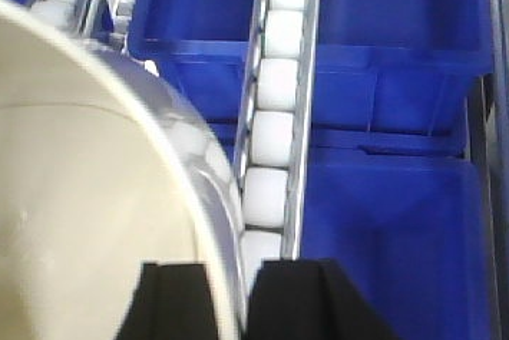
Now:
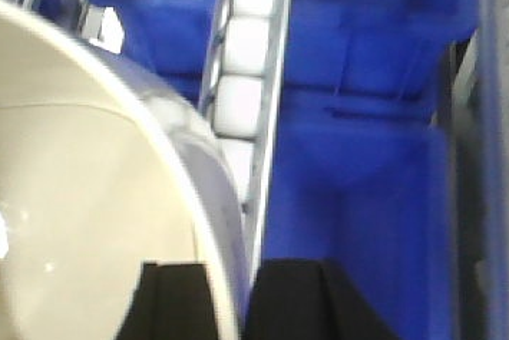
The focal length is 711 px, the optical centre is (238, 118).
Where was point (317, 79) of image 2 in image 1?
[349, 119]
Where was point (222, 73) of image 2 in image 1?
[257, 109]
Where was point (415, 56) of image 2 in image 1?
[442, 92]
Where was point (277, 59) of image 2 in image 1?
[306, 94]
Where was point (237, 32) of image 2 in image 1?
[268, 71]
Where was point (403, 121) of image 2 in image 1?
[435, 155]
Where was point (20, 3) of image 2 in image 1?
hidden
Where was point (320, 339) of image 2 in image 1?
on the gripper
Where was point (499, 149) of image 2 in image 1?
out of view
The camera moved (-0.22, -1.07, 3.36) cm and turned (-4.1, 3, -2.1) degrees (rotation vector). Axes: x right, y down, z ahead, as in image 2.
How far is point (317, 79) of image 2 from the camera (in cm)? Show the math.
Same point in image 1: (349, 119)
Lens distortion: small
Corrected for the turn = (349, 119) rotated by (4.1, -3, 2.1) degrees = (312, 72)
Shift in y = 72 − 79 = -7 px, too small to triangulate
Depth by eye ≈ 72.4 cm
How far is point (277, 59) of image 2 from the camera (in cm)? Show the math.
Same point in image 1: (306, 94)
Lens distortion: small
Corrected for the turn = (306, 94) rotated by (4.1, -3, 2.1) degrees = (271, 45)
Shift in y = 45 − 59 = -14 px
Pixels from centre = 45 − 118 = -73 px
Depth = (focal length × move down − pixels from centre × move ahead) ÷ shift = (711 × (-1.07) − (-73) × 3.36) ÷ (-14) = (-760.77 − (-245.28)) ÷ (-14) = -515.49 ÷ (-14) = 36.8 cm
